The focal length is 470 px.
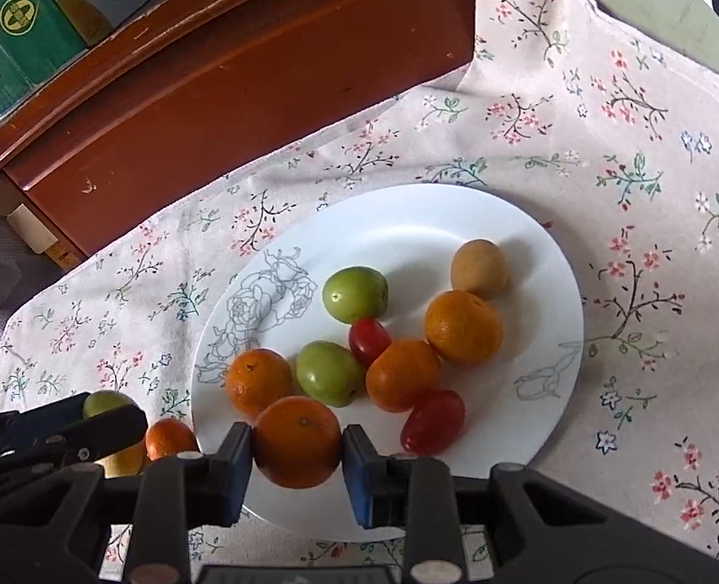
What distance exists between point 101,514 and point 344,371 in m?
0.146

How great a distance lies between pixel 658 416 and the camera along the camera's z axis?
0.547 ft

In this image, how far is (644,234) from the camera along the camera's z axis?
223 millimetres

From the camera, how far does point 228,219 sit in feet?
1.155

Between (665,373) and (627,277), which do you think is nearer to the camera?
(665,373)

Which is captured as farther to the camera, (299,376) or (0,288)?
(0,288)

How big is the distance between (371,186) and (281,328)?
11.2 centimetres

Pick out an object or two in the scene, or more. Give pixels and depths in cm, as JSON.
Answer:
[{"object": "white plate", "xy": [428, 218], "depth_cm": 27.6}, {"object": "orange mandarin", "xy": [297, 440], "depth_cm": 12.8}]

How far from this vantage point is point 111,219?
1.285ft

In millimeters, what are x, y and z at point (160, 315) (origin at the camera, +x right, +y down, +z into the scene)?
(-142, 16, 323)

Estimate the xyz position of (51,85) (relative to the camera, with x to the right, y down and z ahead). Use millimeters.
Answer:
(-219, -158, 276)

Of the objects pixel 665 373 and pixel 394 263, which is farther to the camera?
pixel 394 263

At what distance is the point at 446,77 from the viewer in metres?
0.350

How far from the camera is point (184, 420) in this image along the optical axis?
261 mm

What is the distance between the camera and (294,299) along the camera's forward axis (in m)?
0.282

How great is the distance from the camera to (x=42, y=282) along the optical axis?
0.568m

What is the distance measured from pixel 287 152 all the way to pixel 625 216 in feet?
0.854

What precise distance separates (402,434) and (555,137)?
0.719 feet
